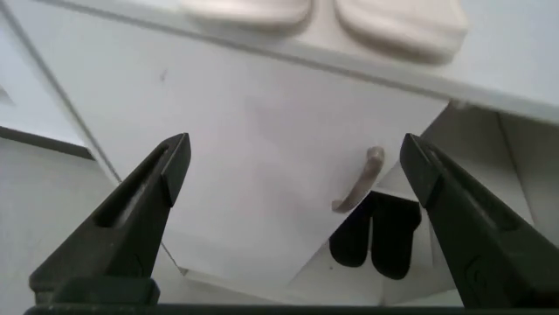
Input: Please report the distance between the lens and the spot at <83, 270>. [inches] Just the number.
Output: 2.4
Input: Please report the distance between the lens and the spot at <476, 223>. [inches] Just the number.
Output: 3.0
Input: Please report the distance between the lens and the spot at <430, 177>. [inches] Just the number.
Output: 4.0
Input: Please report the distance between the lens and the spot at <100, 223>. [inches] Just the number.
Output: 2.9
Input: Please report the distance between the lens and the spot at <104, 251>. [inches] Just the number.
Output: 2.6
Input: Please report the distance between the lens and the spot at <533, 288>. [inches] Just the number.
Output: 2.4
